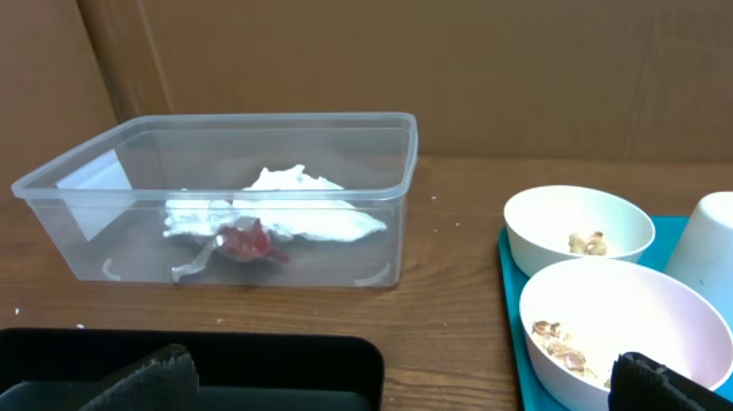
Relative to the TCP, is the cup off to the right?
yes

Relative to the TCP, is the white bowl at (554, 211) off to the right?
yes

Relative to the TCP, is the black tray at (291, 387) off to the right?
no

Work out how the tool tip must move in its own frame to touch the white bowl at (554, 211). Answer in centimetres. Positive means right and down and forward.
14.5, 11.2, 31.3

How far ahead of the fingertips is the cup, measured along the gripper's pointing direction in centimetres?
18.4

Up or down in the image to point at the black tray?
down

